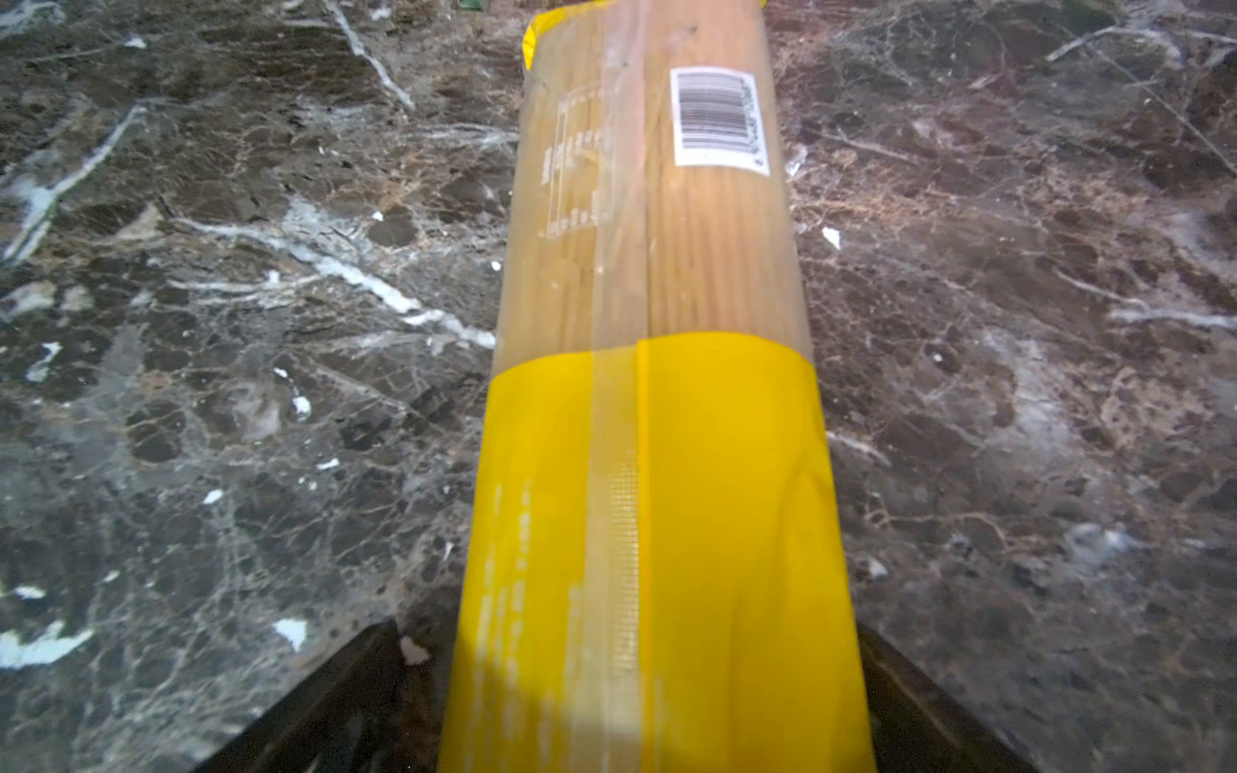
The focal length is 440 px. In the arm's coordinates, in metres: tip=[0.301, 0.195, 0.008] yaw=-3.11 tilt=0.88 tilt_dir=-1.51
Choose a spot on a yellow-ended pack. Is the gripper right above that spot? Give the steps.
Yellow-ended pack: at (654, 645)
Spot straight below the gripper: (608, 648)
Gap right in the picture ≈ 0.008 m
Gap up in the picture ≈ 0.003 m
Picture right, in the arm's axes = (cos(yaw), sin(yaw)) = (cos(-3.11), sin(-3.11)) = (-1.000, -0.032)
Picture up, in the arm's axes = (-sin(yaw), cos(yaw)) = (0.032, -1.000)
Move = gap right · picture right + gap up · picture up = 0.008 · (-1.000, -0.032) + 0.003 · (0.032, -1.000) = (-0.008, -0.003) m
New position = tip + move = (0.301, 0.195) + (-0.008, -0.003) = (0.293, 0.192) m
Length of the move = √((-0.008)² + (-0.003)²) = 0.009 m
Lined up (within 0.02 m)? 0.009 < 0.02, so yes
